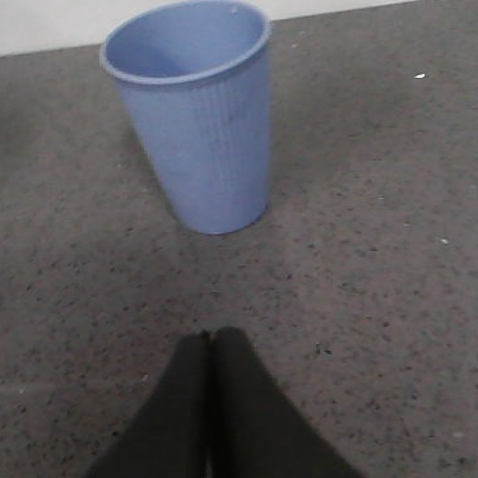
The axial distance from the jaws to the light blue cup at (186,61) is 25.5 centimeters.
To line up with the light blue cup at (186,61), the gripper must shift left.
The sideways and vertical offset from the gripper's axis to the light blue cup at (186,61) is 1.3 centimeters left and 2.5 centimeters up.
